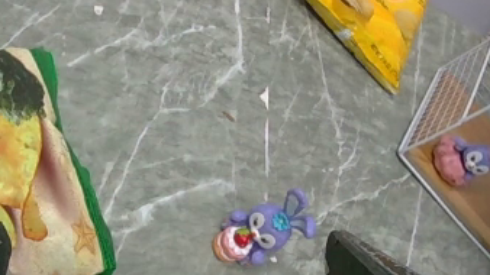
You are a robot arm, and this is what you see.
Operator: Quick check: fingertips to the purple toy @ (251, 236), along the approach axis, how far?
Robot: About 15.7 cm.
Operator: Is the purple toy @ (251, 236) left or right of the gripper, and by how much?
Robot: Right: 5.3 cm.
